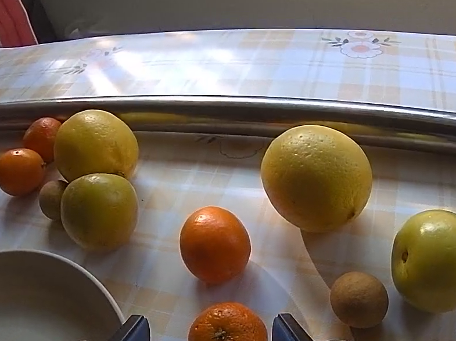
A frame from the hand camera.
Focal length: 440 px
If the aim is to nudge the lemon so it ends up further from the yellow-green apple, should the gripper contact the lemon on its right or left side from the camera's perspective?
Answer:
Right
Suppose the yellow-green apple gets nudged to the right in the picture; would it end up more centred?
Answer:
No
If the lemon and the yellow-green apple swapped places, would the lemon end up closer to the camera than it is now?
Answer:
Yes
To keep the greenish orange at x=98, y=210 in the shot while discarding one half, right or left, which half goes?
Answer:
Right
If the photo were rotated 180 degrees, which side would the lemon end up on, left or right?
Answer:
Right
